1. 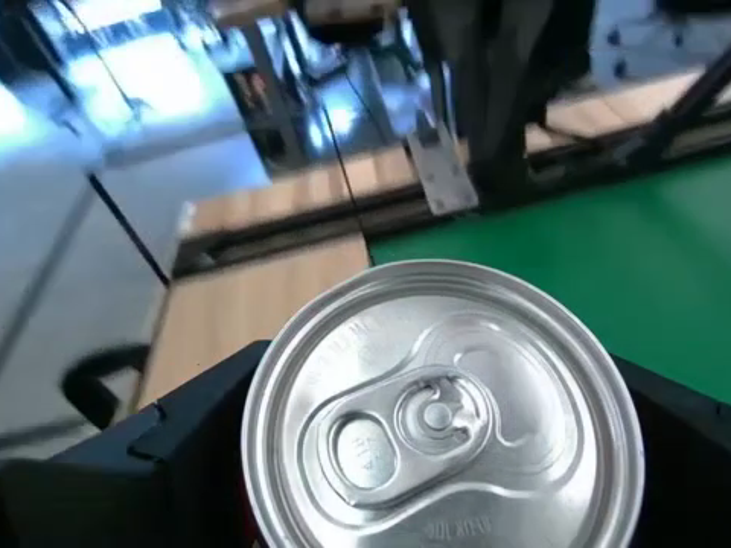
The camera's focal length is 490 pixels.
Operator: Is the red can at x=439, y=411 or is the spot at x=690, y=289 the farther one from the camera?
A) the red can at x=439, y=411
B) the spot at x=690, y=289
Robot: B
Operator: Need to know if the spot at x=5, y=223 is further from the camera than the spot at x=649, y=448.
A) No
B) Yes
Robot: B
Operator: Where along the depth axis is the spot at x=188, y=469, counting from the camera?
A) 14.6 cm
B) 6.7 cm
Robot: B
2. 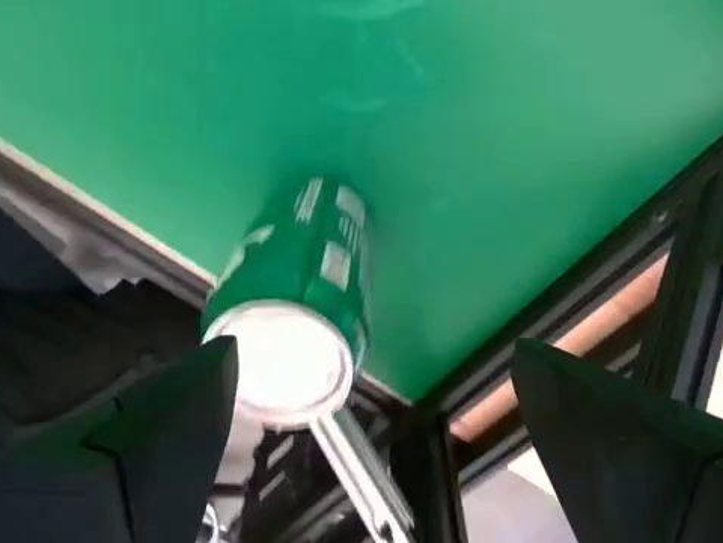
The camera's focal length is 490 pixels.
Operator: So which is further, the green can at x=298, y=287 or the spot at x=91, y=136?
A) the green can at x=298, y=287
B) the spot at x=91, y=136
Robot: B
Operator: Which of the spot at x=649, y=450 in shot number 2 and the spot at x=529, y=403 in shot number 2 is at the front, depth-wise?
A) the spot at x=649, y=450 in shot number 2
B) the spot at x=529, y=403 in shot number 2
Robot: A
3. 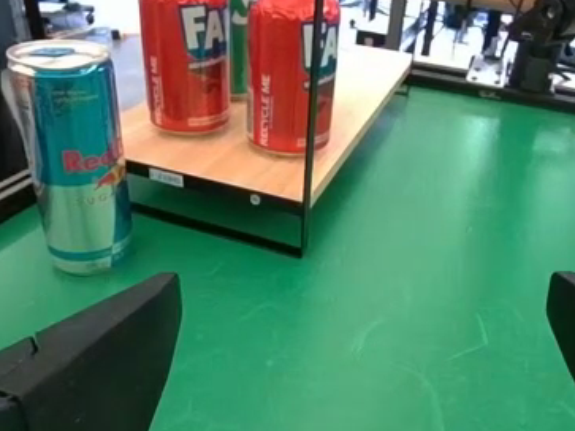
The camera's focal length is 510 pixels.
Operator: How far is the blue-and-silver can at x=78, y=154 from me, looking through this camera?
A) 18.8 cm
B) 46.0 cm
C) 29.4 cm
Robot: C
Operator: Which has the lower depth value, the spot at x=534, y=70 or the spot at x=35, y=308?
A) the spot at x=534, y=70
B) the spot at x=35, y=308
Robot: B
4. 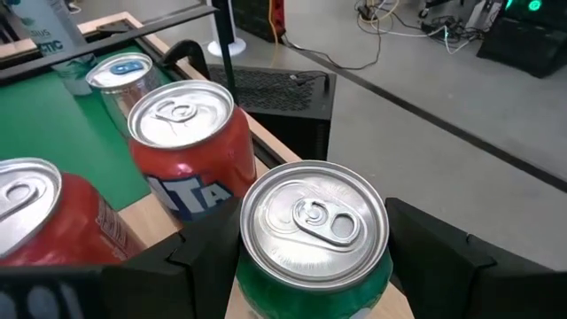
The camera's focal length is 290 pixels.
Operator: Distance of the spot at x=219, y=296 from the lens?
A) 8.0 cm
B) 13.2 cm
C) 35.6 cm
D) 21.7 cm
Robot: A
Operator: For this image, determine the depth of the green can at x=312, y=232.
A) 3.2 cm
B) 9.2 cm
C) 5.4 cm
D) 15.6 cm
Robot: B
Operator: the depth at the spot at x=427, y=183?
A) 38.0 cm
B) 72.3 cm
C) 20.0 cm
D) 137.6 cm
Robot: D
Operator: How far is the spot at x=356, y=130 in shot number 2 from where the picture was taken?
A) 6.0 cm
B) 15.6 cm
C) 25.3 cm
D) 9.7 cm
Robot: C
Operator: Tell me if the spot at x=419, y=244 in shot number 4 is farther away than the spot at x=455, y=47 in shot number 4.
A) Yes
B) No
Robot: B
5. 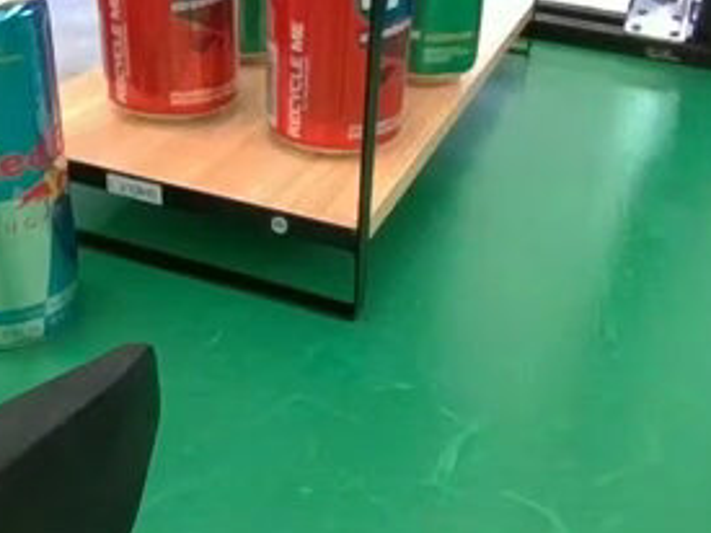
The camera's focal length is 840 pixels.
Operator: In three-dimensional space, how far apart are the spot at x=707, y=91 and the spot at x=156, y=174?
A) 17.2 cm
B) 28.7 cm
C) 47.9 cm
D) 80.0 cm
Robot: C
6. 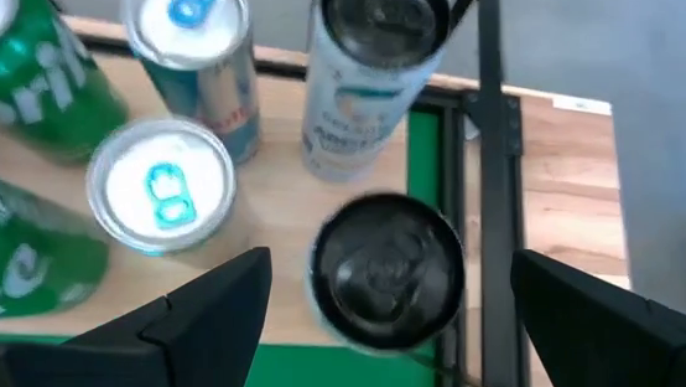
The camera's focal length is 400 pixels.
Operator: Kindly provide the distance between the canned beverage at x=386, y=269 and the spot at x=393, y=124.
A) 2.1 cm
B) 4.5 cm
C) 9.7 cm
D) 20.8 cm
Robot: C
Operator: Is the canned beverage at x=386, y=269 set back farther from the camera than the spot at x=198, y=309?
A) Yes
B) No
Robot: A
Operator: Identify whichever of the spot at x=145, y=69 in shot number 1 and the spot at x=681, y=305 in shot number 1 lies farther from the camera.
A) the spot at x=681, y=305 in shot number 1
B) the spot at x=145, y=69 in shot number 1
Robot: B
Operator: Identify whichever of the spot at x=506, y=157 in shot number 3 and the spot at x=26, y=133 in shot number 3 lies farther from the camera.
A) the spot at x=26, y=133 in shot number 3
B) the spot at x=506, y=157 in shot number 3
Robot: B
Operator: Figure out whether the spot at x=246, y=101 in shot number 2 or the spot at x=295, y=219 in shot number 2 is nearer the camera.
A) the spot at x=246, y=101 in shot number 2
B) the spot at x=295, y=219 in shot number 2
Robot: B
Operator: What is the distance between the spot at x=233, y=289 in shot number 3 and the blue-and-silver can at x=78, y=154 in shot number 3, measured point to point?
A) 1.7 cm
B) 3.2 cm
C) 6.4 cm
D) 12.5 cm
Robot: D
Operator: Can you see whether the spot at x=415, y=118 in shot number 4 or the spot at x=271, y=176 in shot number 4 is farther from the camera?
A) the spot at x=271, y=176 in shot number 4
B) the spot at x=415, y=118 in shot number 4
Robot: B
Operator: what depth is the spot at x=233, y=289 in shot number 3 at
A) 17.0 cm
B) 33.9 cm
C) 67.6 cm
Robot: B
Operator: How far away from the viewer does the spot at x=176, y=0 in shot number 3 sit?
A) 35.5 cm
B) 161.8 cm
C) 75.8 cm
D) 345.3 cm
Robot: A
